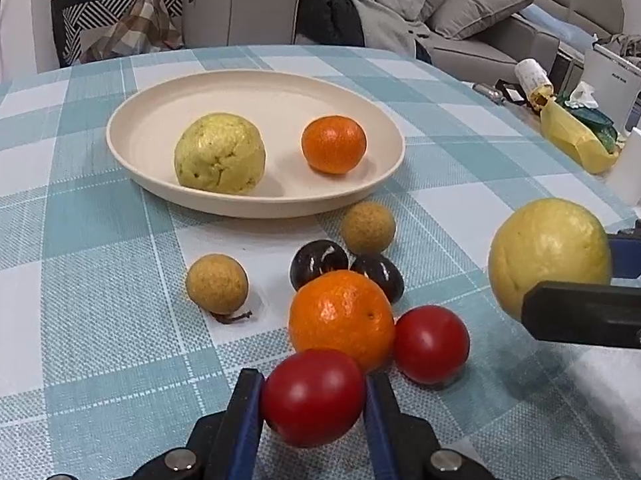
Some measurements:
Input: Would the yellow guava near (219, 153) need a longer hook than the red tomato near (312, 405) to pull it in to the camera?
Output: Yes.
Input: After a horizontal flip of the image, would the yellow guava near (219, 153) sit on the left side of the small orange near (332, 143)?
Output: No.
Input: Placing cropped thumbnails of the small orange near (332, 143) and the yellow guava near (219, 153) side by side in their original left-to-right order, which would be at the left end, the small orange near (332, 143) or the yellow guava near (219, 153)?
Output: The yellow guava.
